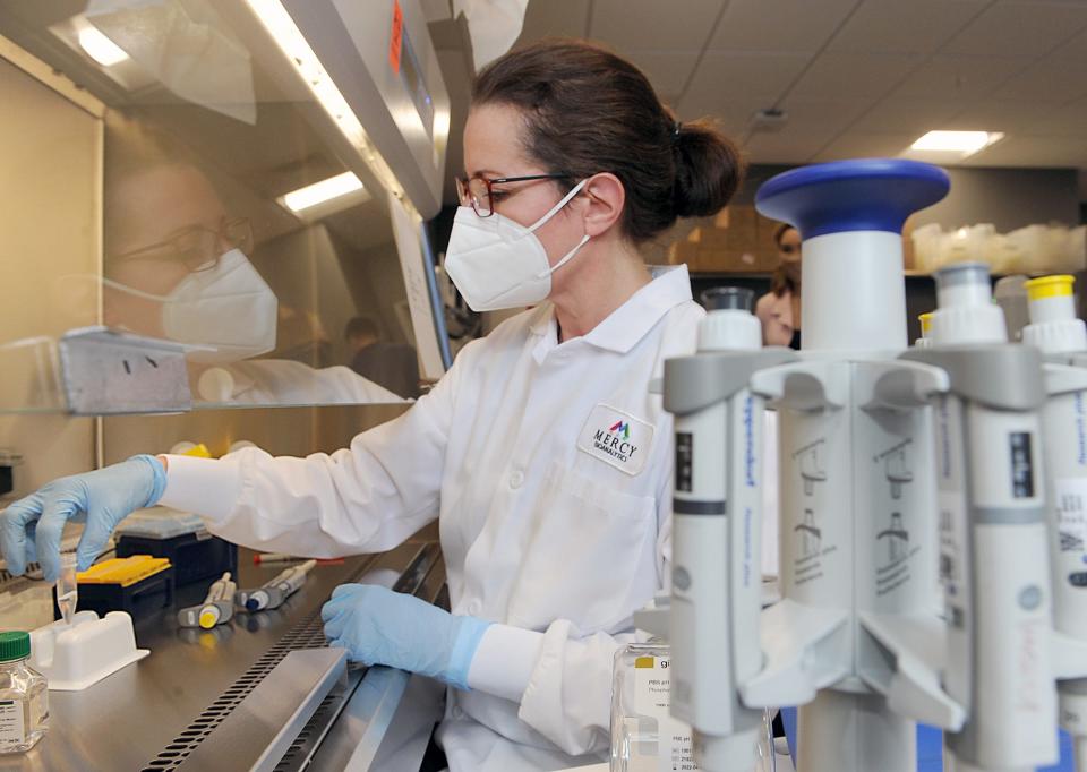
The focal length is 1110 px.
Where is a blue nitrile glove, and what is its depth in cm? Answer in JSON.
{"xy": [402, 632], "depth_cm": 98.6}
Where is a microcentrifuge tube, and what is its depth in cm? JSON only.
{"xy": [67, 586], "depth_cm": 89.7}
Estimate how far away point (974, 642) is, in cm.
49.4
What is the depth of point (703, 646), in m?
0.510
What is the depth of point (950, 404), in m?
0.502
